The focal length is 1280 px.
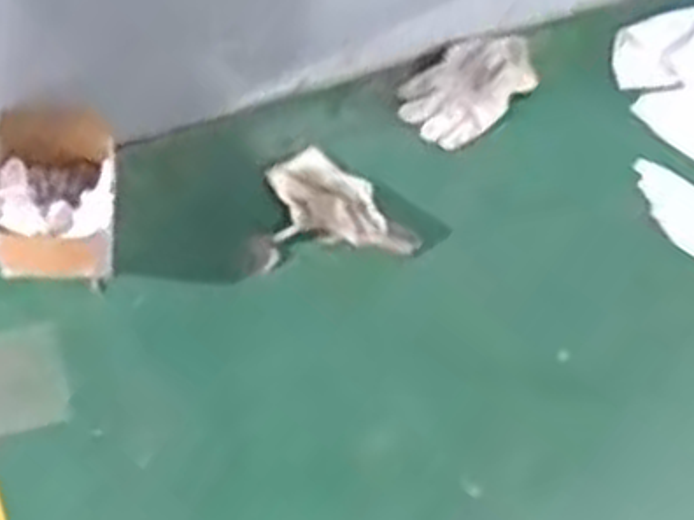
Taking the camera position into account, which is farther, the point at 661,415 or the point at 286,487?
the point at 661,415

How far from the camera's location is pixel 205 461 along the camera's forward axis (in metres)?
1.379

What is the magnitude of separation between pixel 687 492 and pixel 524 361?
0.226 meters

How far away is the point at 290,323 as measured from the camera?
4.713 ft

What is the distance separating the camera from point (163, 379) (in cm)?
140.0

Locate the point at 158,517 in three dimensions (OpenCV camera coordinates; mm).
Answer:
(-203, 279, 1368)

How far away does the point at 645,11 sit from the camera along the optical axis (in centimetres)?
171.7

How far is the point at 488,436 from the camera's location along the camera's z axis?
1.448m

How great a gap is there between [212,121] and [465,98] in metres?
0.317

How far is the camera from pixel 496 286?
1.574 m

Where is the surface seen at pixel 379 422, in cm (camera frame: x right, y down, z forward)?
(3.3, 17.4, 138.2)

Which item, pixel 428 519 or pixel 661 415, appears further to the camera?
pixel 661 415

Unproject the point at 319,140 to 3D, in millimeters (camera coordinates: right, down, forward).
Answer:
(-35, -144, 1578)

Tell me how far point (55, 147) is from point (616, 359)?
69.7cm

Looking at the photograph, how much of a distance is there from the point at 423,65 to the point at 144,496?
65.1 cm

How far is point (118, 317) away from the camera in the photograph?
1.424 metres

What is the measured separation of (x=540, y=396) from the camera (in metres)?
1.509

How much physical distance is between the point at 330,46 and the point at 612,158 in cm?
38.1

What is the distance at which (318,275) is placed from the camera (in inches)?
59.29

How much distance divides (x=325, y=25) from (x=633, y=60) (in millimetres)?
424
